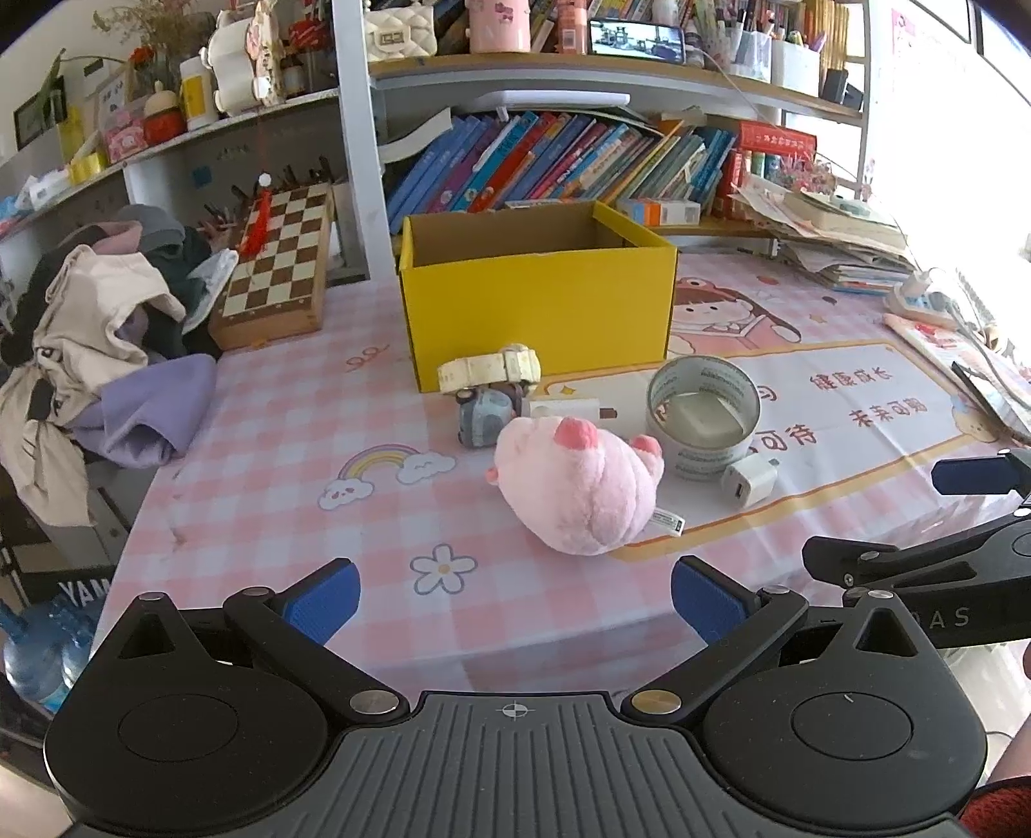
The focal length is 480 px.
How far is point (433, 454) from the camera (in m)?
0.36
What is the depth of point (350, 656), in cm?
23.3
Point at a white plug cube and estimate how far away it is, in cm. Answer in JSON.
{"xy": [749, 482], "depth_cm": 28.7}
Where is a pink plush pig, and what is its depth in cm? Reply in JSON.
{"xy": [576, 486], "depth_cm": 23.4}
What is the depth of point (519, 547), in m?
0.29
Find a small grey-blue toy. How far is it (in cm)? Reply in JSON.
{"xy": [484, 416], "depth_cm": 33.9}
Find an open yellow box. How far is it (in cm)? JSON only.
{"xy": [538, 302], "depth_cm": 38.6}
